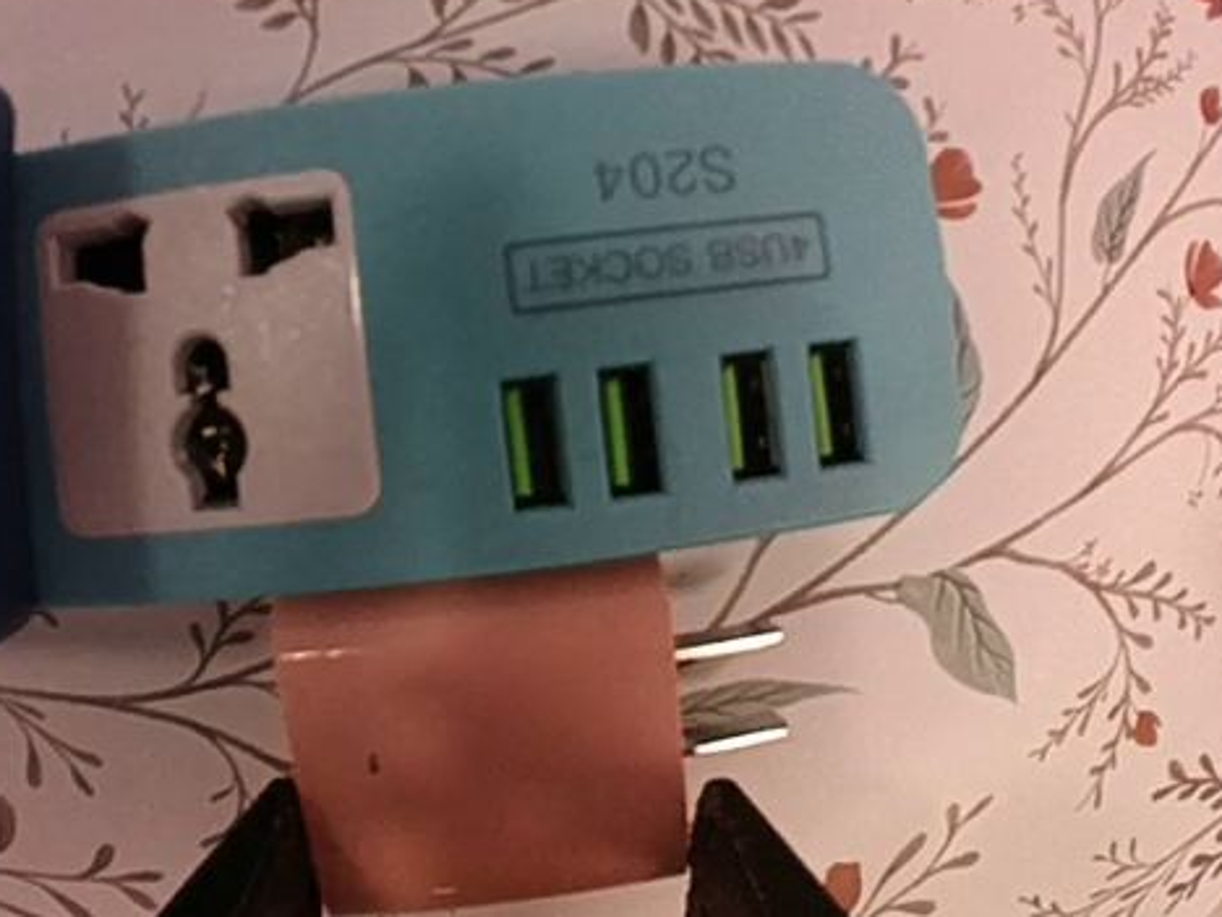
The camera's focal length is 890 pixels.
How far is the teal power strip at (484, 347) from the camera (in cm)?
8.6
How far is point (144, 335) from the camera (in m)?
0.08
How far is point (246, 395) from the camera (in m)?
0.08
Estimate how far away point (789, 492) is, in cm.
8.6
